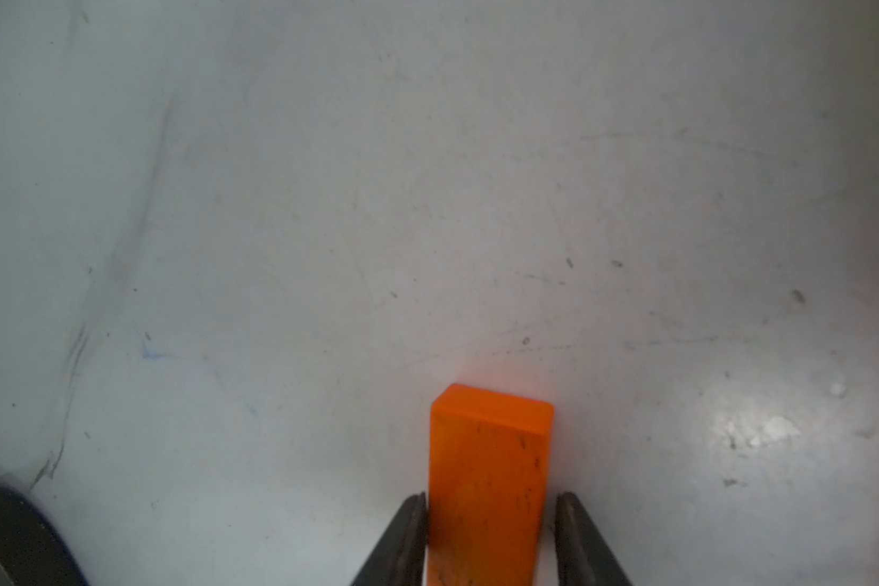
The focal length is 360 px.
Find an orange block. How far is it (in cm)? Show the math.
Location: (490, 430)
Edge pixels: (430, 505), (541, 515)
Size in pixels = √((541 − 430)² + (515 − 505)²) = 111 px
True size ≈ 2.7 cm
Distance from the camera = focal length × true size / size in pixels = 360 × 2.7 / 111 = 8.8 cm
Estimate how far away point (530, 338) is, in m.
0.090
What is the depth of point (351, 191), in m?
0.097
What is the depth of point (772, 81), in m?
0.067
